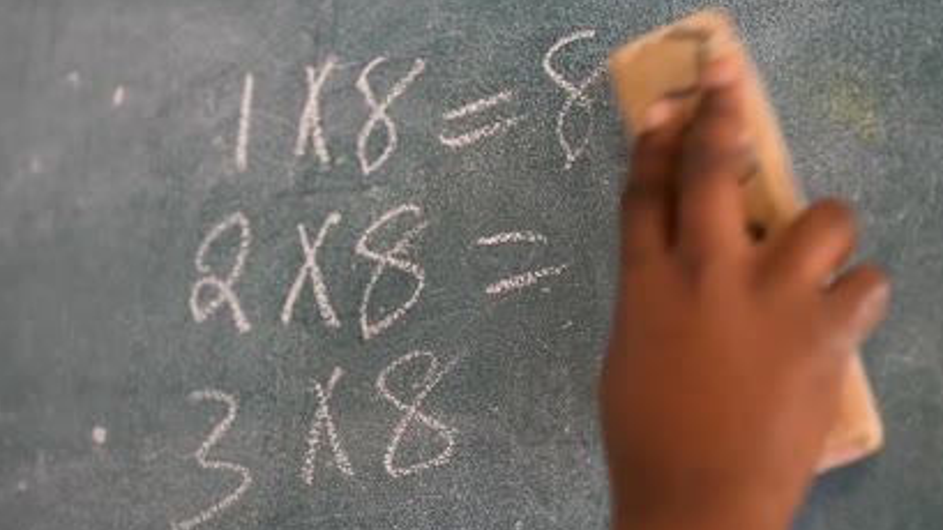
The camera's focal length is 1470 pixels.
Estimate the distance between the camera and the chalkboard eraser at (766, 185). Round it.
0.44 m
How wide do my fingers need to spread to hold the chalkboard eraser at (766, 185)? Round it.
0.05 m
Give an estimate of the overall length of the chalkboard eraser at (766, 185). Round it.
0.15 m
